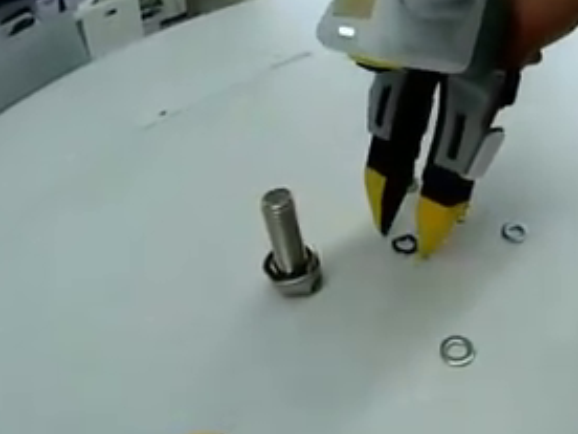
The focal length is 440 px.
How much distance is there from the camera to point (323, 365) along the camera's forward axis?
231 millimetres

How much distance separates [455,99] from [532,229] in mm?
129

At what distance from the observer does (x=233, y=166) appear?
0.42 metres

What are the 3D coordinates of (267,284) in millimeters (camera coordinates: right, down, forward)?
(-15, 43, 289)

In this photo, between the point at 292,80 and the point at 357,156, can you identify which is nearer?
the point at 357,156

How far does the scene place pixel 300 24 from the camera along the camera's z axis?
84.4 centimetres

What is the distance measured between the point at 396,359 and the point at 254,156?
0.858 ft

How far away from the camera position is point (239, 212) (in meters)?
0.36

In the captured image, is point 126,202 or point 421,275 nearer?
point 421,275

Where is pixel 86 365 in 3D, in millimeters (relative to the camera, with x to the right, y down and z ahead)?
(-141, 91, 263)

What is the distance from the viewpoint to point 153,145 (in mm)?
496

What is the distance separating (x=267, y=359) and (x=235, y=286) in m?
0.07

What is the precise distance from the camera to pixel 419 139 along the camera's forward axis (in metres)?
0.27

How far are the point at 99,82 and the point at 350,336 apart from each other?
29.88 inches

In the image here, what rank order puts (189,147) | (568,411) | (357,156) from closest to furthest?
(568,411) → (357,156) → (189,147)

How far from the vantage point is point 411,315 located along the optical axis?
245 millimetres

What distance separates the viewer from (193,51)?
811 mm

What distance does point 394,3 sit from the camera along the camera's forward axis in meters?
0.16

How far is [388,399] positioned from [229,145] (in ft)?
1.05

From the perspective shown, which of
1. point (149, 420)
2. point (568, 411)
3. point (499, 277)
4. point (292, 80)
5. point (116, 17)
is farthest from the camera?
point (116, 17)

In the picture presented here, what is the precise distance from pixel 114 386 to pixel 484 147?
257 millimetres

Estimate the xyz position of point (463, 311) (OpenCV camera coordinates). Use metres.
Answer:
(0.101, 0.055, 0.240)

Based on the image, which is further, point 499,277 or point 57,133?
point 57,133
